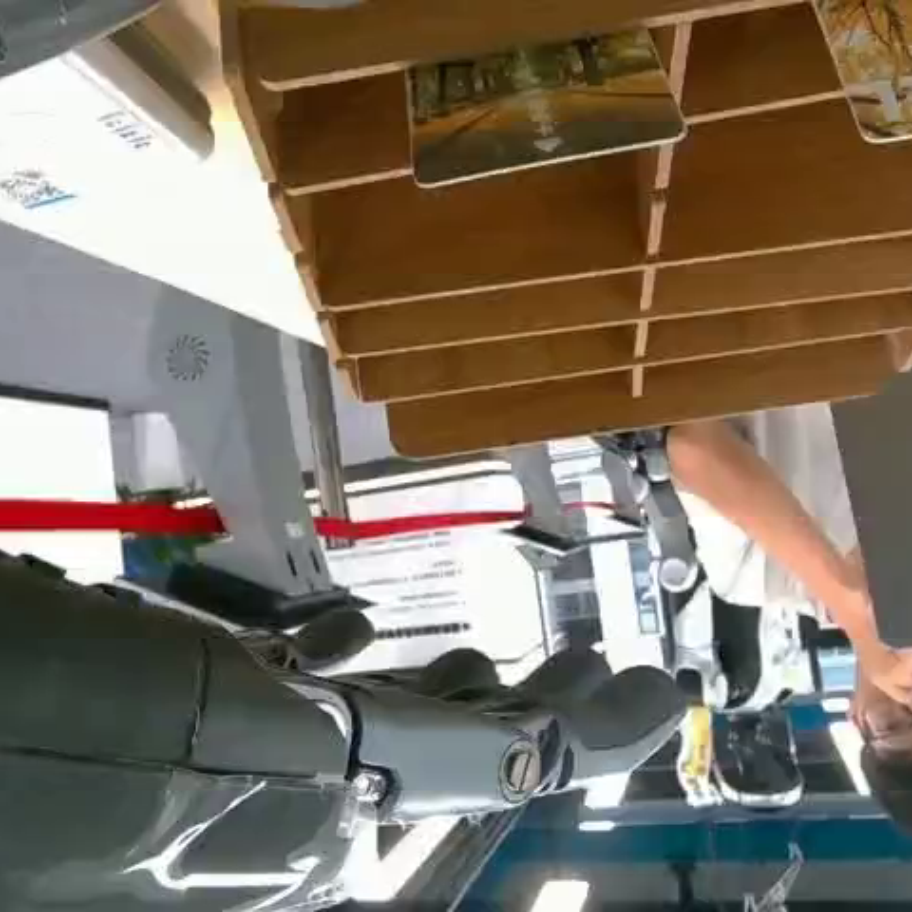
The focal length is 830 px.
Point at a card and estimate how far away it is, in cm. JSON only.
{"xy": [529, 105], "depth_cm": 16.8}
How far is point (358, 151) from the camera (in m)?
0.206
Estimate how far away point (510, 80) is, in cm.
17.4
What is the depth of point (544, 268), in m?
0.243
